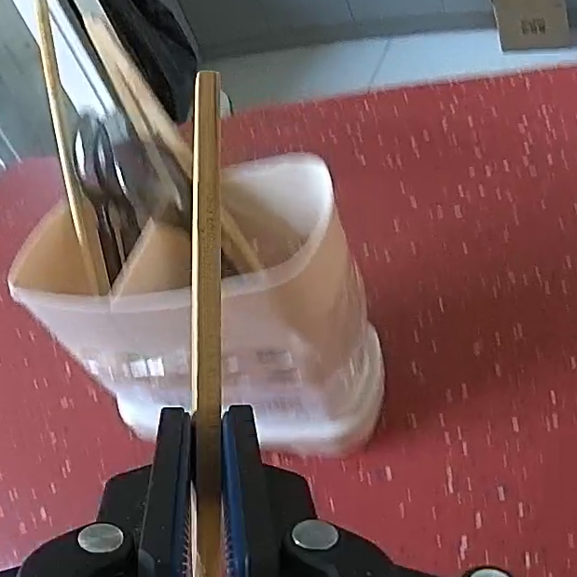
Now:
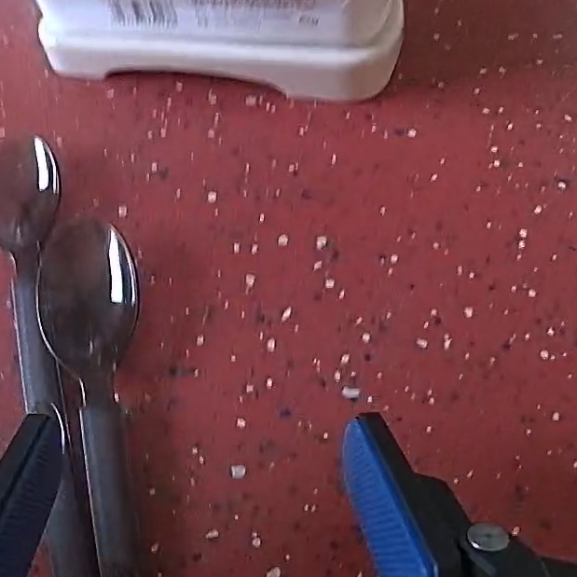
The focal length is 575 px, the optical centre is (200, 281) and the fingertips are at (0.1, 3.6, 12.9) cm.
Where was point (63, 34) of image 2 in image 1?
[137, 416]
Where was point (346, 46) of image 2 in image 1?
[333, 419]
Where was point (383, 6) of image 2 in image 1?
[358, 379]
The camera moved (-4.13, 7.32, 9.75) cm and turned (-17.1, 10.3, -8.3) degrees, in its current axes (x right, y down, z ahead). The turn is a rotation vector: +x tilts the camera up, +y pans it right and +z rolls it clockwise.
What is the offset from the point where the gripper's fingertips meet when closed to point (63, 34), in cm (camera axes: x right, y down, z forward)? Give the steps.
Same point in image 1: (137, 416)
Lens distortion: too large to triangulate
Depth by eye ~ 22.0 cm
Right of the camera ~ -5.7 cm
Down from the camera ~ -10.3 cm
Offset = (right, down, depth) - fingertips = (-5.7, -10.3, 22.0) - (0.1, 3.6, 12.9) = (-5.8, -13.9, 9.1) cm
Between the fingers? no
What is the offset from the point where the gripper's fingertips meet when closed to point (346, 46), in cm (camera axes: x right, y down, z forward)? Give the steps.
Same point in image 1: (333, 419)
Lens distortion: too large to triangulate
Depth by eye ~ 18.5 cm
Right of the camera ~ 5.1 cm
Down from the camera ~ -8.2 cm
Offset = (right, down, depth) - fingertips = (5.1, -8.2, 18.5) - (0.1, 3.6, 12.9) = (5.0, -11.8, 5.6) cm
Between the fingers? no
